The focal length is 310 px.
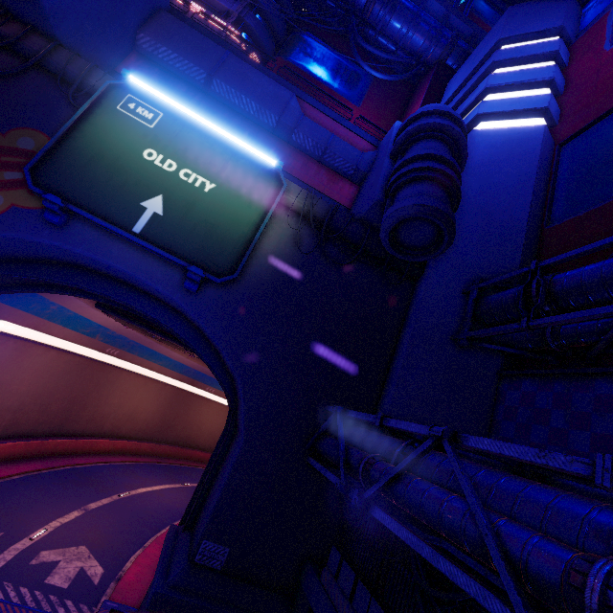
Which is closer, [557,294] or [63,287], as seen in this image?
[557,294]

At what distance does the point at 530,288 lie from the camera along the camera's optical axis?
10156mm

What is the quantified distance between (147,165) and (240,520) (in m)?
13.1

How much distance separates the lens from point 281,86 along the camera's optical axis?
16.8 metres

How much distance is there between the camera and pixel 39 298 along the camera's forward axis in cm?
1655

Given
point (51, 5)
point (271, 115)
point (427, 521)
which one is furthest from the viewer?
point (271, 115)

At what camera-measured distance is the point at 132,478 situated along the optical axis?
87.7ft

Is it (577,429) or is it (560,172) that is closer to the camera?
(577,429)

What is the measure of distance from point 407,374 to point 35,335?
22906mm

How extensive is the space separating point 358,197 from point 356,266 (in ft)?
15.3

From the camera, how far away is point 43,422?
75.1 ft

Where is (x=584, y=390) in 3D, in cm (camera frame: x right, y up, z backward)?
(767, -231, -845)

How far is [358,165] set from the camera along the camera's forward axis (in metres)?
17.2

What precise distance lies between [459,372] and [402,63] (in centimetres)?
3522

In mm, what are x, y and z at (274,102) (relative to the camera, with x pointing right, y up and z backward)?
(-1721, 10916, -16438)

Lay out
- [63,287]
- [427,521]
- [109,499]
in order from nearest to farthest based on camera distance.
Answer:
[427,521] → [63,287] → [109,499]

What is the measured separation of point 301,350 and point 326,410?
8.29 feet

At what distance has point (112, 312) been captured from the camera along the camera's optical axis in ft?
51.3

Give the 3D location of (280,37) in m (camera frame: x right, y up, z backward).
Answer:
(-2.63, 26.84, -30.62)

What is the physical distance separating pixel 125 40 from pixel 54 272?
11.6 metres

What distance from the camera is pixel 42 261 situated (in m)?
12.5

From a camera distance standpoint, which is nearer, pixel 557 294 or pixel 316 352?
pixel 557 294

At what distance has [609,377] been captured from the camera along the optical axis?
8055 millimetres
